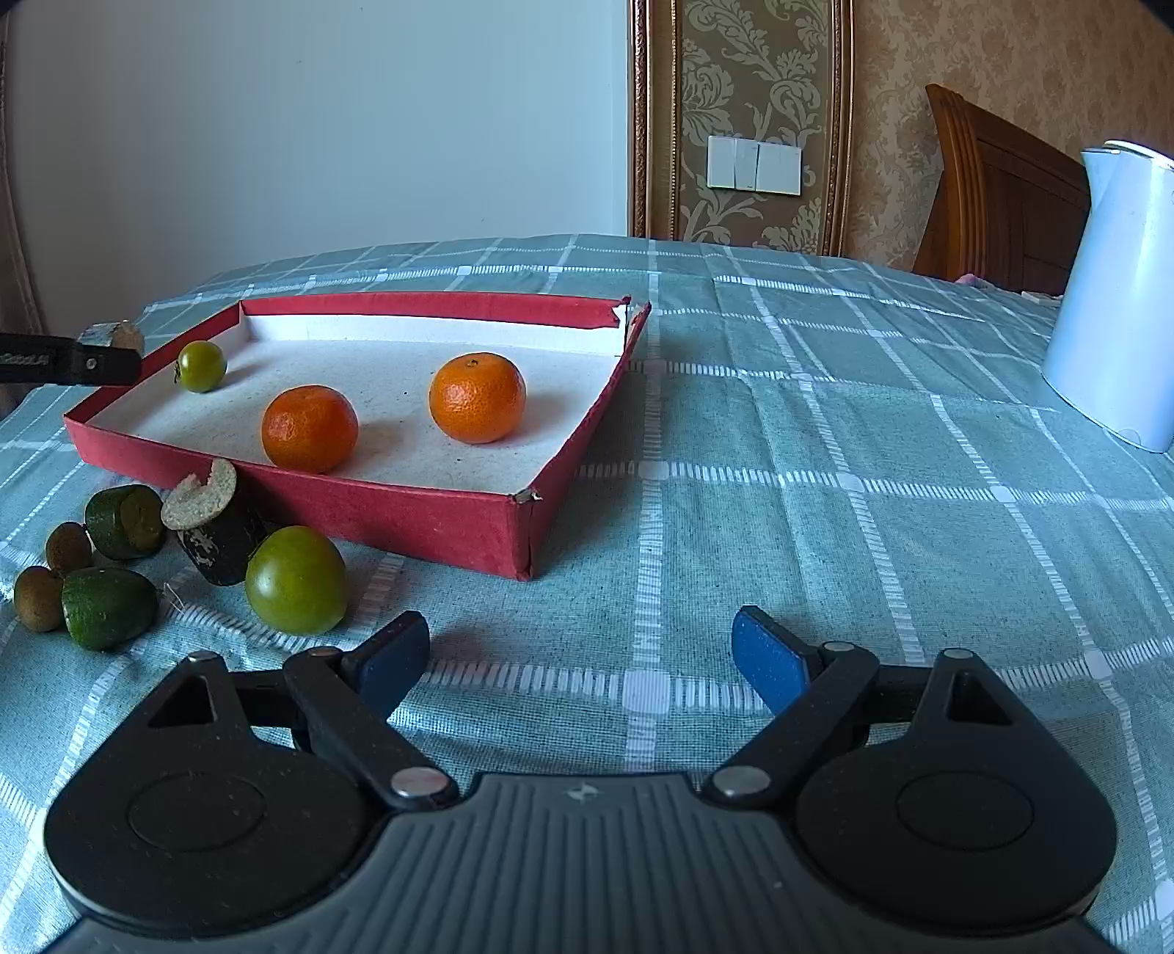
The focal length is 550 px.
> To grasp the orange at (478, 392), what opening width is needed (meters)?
about 0.043 meters
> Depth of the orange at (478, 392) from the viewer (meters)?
about 0.227 meters
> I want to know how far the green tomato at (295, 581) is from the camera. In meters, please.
about 0.145 meters
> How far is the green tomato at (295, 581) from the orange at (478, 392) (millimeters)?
about 114 millimeters
